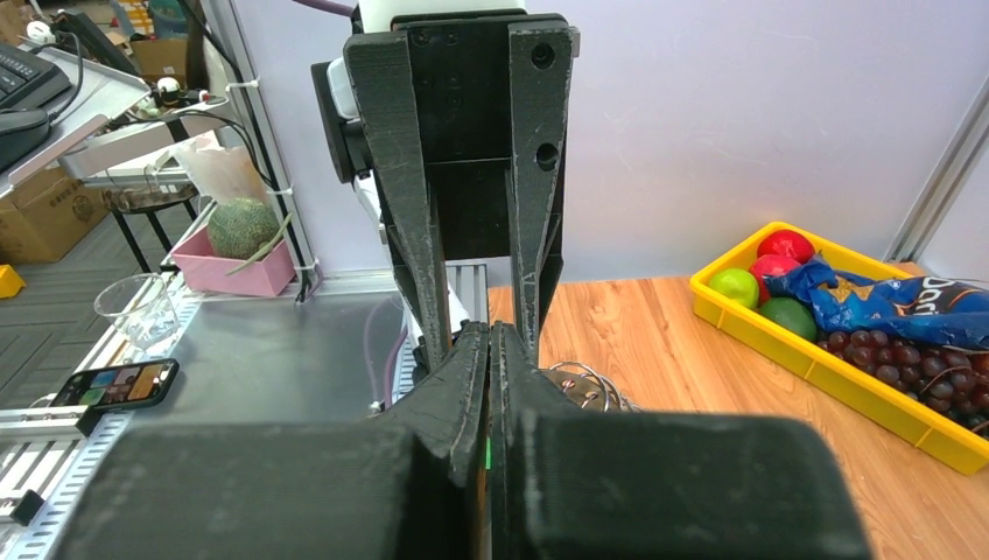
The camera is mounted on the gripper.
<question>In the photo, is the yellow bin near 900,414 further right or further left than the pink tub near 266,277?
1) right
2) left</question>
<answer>1)</answer>
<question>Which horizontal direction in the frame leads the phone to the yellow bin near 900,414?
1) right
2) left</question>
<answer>1)</answer>
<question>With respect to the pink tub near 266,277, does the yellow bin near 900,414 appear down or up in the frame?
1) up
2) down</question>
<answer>2)</answer>
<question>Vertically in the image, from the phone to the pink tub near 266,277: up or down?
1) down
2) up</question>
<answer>2)</answer>
